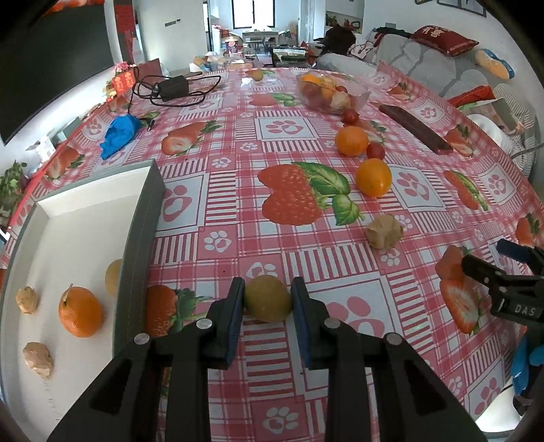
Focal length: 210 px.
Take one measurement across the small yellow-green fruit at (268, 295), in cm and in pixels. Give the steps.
Real size ≈ 2.6 cm
Edges: (268, 274), (268, 322)
Apparent size = 322 - 274 = 48 px
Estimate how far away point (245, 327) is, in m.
0.113
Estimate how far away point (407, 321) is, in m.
0.108
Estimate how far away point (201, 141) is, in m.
0.233
